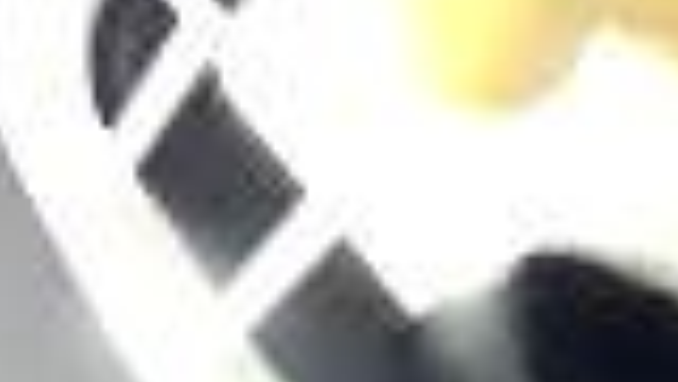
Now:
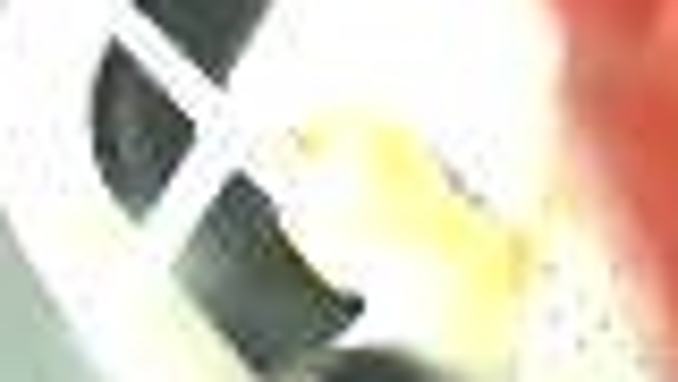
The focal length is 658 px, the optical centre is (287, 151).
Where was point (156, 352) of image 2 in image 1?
[138, 276]
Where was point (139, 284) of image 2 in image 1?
[127, 211]
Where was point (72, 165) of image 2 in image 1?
[71, 95]
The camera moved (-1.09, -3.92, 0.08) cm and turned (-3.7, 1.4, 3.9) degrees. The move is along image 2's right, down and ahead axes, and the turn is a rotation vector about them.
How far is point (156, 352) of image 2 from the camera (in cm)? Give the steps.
Same point in image 1: (138, 276)
Lens distortion: too large to triangulate
Depth ≈ 19.8 cm
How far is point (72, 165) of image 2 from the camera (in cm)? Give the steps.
Same point in image 1: (71, 95)
Lens distortion: too large to triangulate
Depth ≈ 21.5 cm
